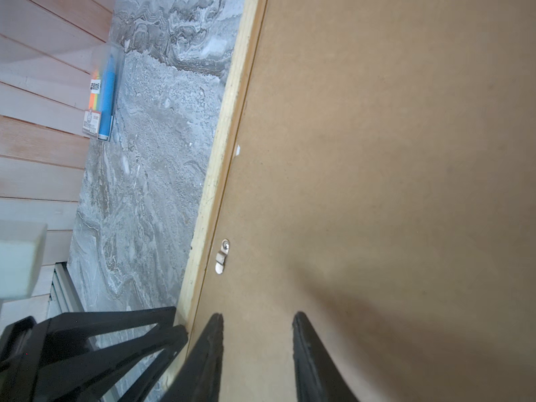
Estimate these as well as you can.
How far are the gripper fingertips from the small metal clip @ (220, 258) in m? -> 0.076 meters
How much does the wrist need to advance for the fingertips to be even with the plain brown backing board @ (407, 218) in m? -> 0.018 meters
I'm trying to aim at the plain brown backing board @ (407, 218) — tell me the sideways and up/down shift. Report lengths in m. -> 0.065 meters to the right, 0.038 meters up
